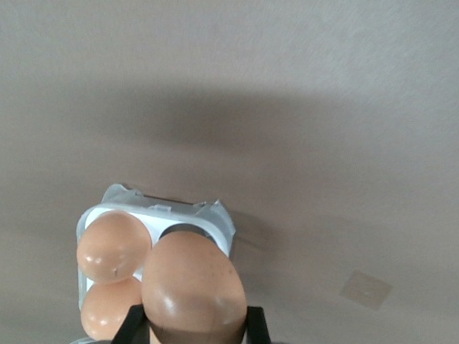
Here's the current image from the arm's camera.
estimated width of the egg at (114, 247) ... 4.5 cm
